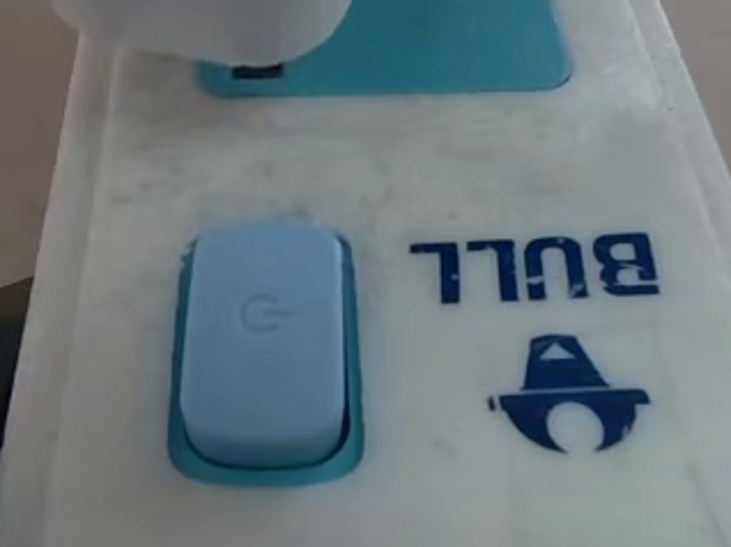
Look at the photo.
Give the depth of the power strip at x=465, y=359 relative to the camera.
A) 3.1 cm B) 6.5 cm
B

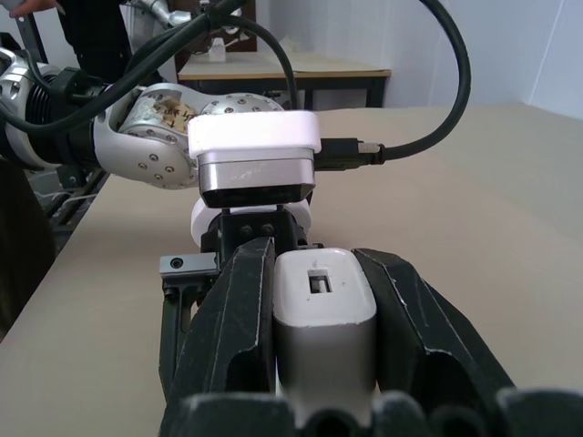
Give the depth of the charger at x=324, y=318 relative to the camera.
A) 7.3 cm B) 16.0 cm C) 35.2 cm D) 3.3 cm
A

